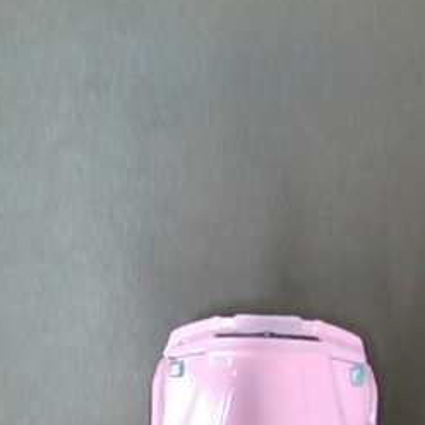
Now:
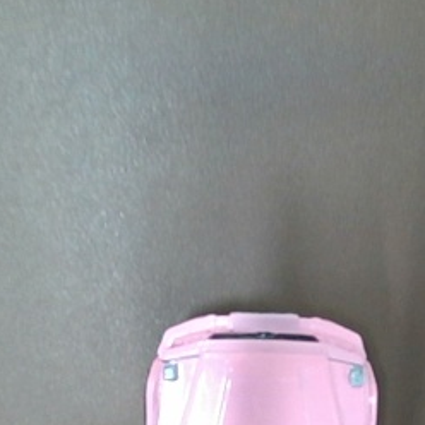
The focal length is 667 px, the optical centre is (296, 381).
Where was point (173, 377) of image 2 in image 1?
moved
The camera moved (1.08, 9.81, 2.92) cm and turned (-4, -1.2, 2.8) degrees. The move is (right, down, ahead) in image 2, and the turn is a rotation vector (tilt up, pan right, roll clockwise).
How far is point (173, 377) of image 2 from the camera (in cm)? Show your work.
Same point in image 1: it moved, so can't triangulate
Estimated depth ≈ 14.0 cm
